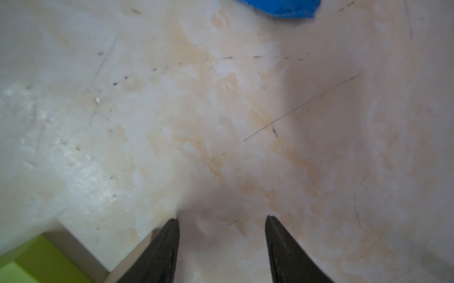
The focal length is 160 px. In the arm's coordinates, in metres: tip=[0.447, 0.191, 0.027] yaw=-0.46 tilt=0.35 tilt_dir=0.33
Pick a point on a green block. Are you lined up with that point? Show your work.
Green block: at (35, 262)
Spot straight below the gripper: (218, 214)
Gap right in the picture ≈ -0.091 m
Gap up in the picture ≈ -0.003 m
Picture right, in the arm's axes = (cos(yaw), sin(yaw)) = (cos(-0.46), sin(-0.46)) = (0.896, -0.444)
Picture up, in the arm's axes = (-sin(yaw), cos(yaw)) = (0.444, 0.896)
Move = gap right × picture right + gap up × picture up = -0.091 × (0.896, -0.444) + (-0.003) × (0.444, 0.896) = (-0.083, 0.038) m
New position = tip + move = (0.447, 0.191) + (-0.083, 0.038) = (0.364, 0.229) m
Length of the move = √((-0.083)² + 0.038²) = 0.091 m
Lined up (within 0.02 m)? 0.091 ≥ 0.02, so no
